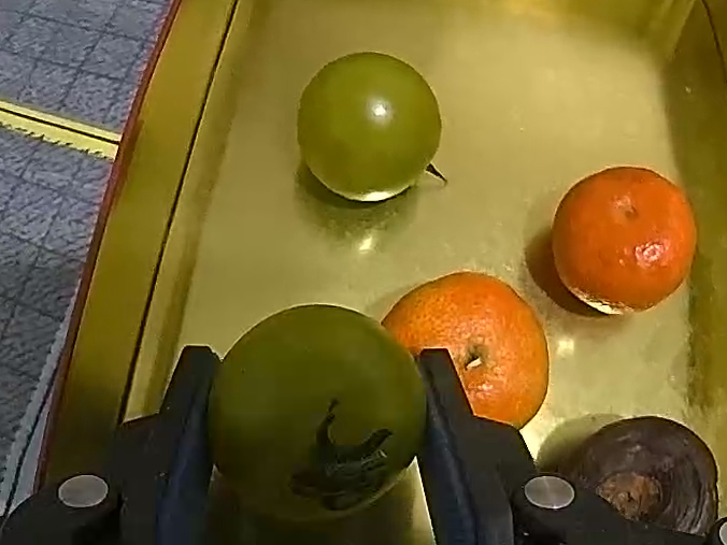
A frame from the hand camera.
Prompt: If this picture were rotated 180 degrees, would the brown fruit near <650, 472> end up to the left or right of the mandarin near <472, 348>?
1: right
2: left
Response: 2

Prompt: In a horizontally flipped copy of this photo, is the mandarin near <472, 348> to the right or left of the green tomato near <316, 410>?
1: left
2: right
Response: 1

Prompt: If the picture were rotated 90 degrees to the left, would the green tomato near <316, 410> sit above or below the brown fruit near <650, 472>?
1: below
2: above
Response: 1

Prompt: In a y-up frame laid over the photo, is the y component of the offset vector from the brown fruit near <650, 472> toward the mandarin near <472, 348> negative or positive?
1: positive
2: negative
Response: 1

